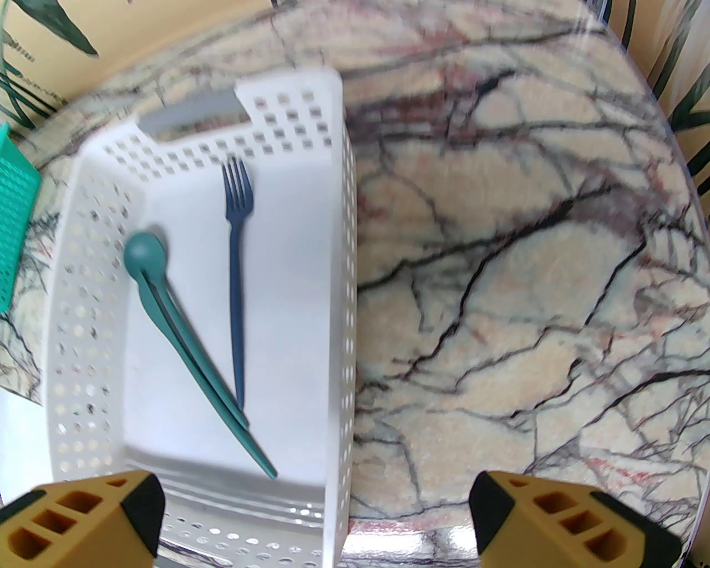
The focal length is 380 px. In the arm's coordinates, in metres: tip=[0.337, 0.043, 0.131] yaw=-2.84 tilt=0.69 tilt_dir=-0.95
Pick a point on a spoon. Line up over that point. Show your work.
Spoon: pixel (199, 365)
Going straight down, the gripper lands at: (381, 405)
Offset right in the picture ≈ -0.124 m
Offset up in the picture ≈ 0.023 m
Picture right, in the arm's axes = (cos(yaw), sin(yaw)) = (cos(-2.84), sin(-2.84)) = (-0.955, -0.297)
Picture up, in the arm's axes = (-sin(yaw), cos(yaw)) = (0.297, -0.955)
Move = offset right × picture right + offset up × picture up = -0.124 × (-0.955, -0.297) + 0.023 × (0.297, -0.955) = (0.125, 0.015) m
New position = tip + move = (0.337, 0.043) + (0.125, 0.015) = (0.462, 0.058) m
Distance to move = √(0.125² + 0.015²) = 0.126 m
Lined up to begin with (within 0.02 m)? 0.126 ≥ 0.02, so no
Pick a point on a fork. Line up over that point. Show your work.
Fork: pixel (237, 287)
Going straight down, the gripper lands at: (381, 405)
Offset right in the picture ≈ -0.096 m
Offset up in the picture ≈ 0.077 m
Picture right, in the arm's axes = (cos(yaw), sin(yaw)) = (cos(-2.84), sin(-2.84)) = (-0.955, -0.297)
Picture up, in the arm's axes = (-sin(yaw), cos(yaw)) = (0.297, -0.955)
Move = offset right × picture right + offset up × picture up = -0.096 × (-0.955, -0.297) + 0.077 × (0.297, -0.955) = (0.115, -0.045) m
New position = tip + move = (0.337, 0.043) + (0.115, -0.045) = (0.452, -0.002) m
Distance to move = √(0.115² + (-0.045)²) = 0.123 m
Lined up to begin with (within 0.02 m)? 0.123 ≥ 0.02, so no
